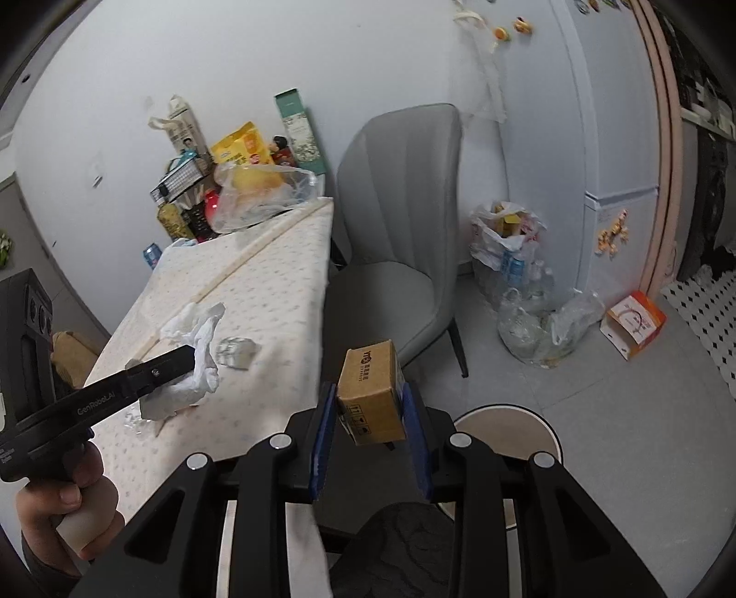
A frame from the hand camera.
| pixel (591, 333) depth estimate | 89.6 cm |
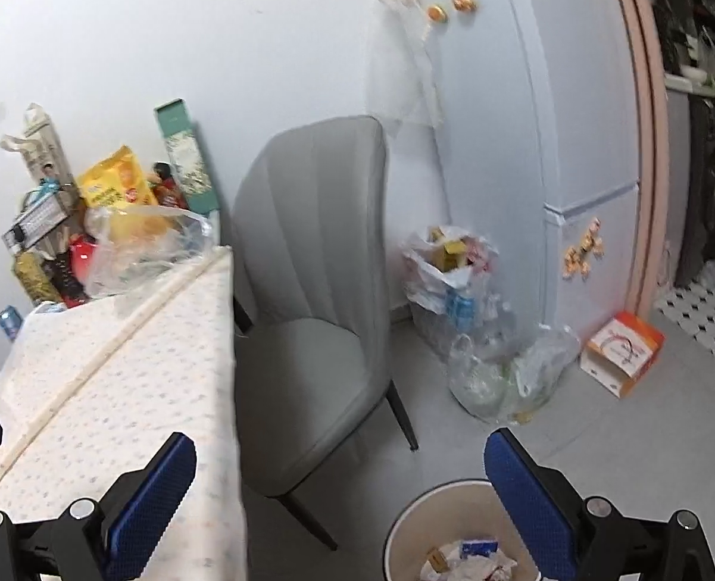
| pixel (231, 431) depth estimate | 31.3 cm |
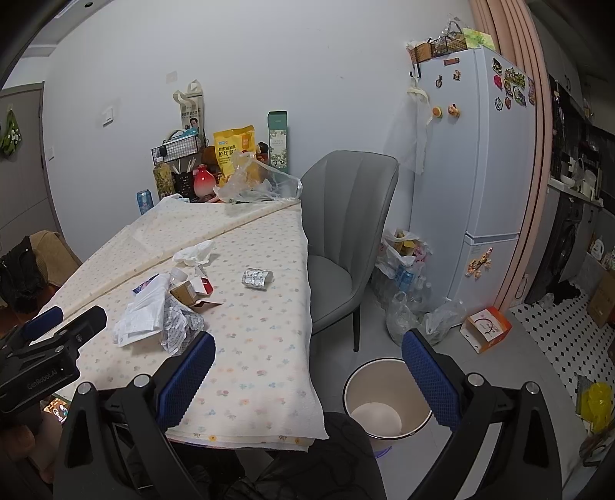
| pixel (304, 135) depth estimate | 108.3 cm |
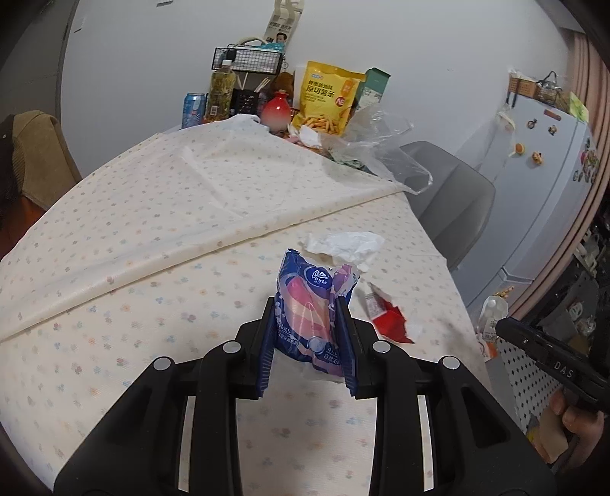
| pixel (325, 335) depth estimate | 10.1 cm |
